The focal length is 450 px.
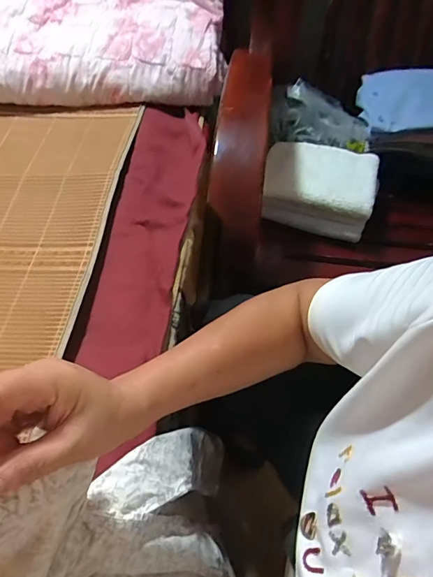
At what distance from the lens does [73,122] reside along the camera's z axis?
0.759 metres

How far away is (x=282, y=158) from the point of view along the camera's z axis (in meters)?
0.840

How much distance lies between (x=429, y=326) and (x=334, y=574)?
0.193m

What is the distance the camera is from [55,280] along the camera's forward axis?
57.5 centimetres

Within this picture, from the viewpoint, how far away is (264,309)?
0.443 metres

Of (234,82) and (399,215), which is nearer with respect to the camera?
(234,82)

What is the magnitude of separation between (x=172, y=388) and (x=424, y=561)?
0.208 metres

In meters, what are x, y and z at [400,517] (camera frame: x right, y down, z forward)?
(0.121, 0.150, 0.294)

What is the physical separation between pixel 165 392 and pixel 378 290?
19.3 cm

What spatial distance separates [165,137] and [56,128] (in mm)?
184

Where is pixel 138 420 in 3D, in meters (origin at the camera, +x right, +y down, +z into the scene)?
(-0.062, 0.105, 0.355)

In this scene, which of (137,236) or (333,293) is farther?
(137,236)

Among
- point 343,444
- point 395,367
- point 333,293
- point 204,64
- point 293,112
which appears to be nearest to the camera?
point 395,367

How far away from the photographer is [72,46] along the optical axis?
75.0cm

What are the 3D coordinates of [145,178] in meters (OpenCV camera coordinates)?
(-0.107, -0.167, 0.677)

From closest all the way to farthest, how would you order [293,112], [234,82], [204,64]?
[234,82], [204,64], [293,112]

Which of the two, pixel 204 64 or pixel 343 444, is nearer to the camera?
pixel 343 444

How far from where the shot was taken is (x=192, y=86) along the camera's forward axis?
0.774m

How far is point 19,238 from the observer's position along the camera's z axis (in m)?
0.624

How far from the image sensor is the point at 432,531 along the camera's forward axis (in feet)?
0.899

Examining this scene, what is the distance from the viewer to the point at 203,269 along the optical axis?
0.713m

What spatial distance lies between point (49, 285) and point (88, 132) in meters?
0.296

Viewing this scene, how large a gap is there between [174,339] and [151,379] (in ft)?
0.690
